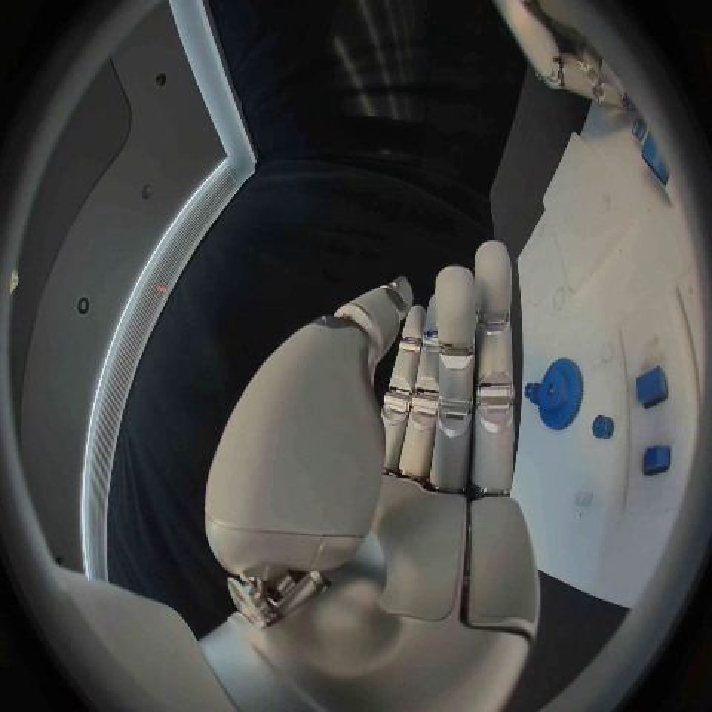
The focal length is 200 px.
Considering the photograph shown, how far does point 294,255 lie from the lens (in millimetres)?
829

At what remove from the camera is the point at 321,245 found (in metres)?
0.819

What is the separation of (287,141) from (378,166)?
2.113 feet

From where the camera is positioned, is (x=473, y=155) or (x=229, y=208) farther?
(x=229, y=208)

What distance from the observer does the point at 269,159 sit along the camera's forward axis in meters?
1.059

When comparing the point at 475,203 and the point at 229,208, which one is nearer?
the point at 475,203

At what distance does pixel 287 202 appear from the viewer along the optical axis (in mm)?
924

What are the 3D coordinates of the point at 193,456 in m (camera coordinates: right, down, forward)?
(-0.738, 0.356, 0.677)

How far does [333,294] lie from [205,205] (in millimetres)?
1075

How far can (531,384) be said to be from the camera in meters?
0.186

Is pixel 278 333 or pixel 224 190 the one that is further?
pixel 224 190

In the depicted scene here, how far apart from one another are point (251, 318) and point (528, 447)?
931 millimetres

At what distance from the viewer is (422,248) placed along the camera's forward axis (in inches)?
29.45

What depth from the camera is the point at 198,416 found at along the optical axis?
0.718 m

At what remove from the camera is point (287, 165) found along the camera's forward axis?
3.343ft

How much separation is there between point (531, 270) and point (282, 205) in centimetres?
111.2

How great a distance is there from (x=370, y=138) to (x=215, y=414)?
4.356 feet

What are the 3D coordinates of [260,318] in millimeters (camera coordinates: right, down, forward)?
(-414, -130, 783)

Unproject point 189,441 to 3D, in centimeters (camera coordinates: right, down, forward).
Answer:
(-77.4, 31.0, 69.4)

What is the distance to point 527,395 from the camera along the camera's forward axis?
0.624 feet

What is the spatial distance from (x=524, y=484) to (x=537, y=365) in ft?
0.405
